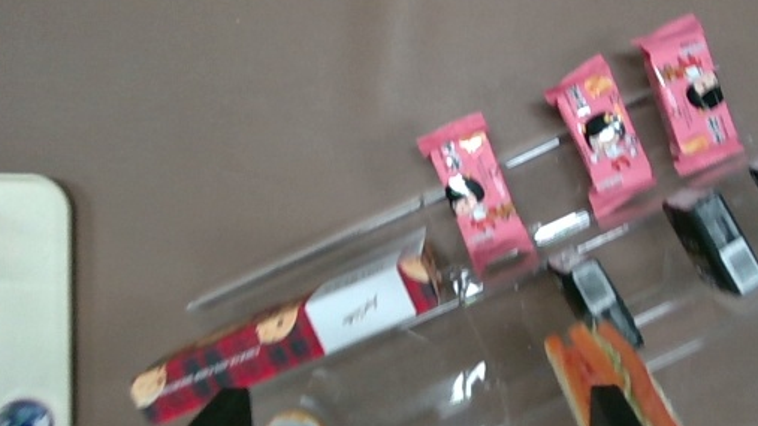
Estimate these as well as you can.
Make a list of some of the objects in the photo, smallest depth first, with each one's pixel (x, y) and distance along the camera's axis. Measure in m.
1. black small box: [592, 296]; 0.392 m
2. red cookie box: [386, 292]; 0.427 m
3. pink snack packet: [461, 153]; 0.467 m
4. pink snack packet: [588, 99]; 0.468 m
5. pink snack packet: [700, 126]; 0.470 m

